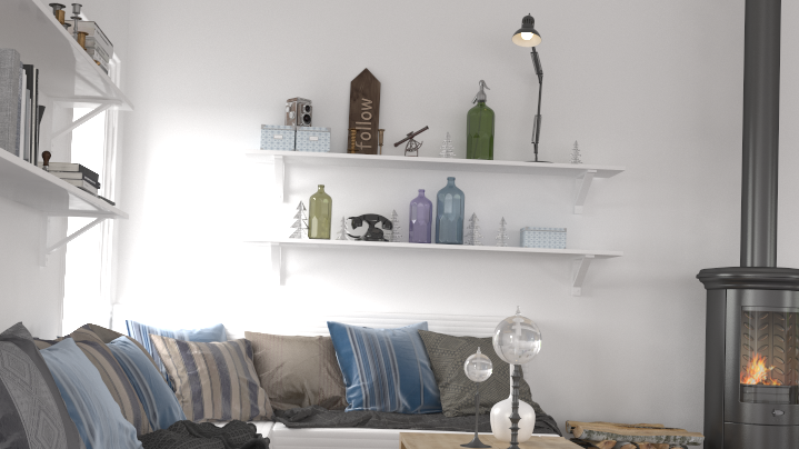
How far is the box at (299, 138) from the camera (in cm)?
480.9
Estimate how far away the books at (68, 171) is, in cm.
323.6
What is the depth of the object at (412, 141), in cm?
482.3
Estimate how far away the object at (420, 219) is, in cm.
477.6
